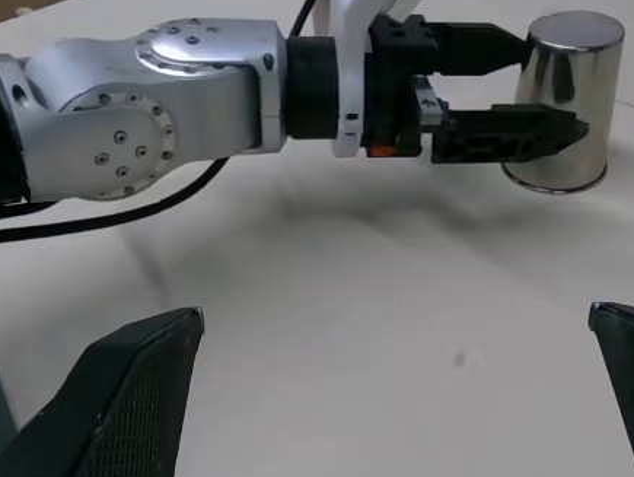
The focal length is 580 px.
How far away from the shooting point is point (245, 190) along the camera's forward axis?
1.150 feet

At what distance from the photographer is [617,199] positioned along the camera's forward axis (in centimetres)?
30.6

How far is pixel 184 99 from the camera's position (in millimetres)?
246

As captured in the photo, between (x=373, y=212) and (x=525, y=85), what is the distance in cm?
10.3

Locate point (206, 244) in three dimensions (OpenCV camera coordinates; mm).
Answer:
(-60, 4, 318)

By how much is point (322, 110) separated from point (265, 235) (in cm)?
8.2

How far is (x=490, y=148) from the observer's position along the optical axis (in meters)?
0.27

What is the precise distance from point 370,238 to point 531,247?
8.2 cm

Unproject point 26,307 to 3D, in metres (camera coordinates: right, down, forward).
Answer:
(-0.151, 0.036, 0.302)

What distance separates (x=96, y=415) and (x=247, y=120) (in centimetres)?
21.5

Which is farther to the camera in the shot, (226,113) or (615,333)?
(226,113)

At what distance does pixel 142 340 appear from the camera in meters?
0.08

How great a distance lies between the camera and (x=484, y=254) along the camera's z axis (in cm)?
28.6

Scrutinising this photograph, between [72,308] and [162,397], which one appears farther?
[72,308]

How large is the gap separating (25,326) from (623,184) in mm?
326

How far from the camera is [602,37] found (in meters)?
0.28

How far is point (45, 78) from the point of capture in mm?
235

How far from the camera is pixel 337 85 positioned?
263 mm

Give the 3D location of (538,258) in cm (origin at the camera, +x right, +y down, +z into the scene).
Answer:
(10.9, 1.0, 27.9)

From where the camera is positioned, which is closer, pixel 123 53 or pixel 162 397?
pixel 162 397

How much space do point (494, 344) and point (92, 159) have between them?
18.6cm
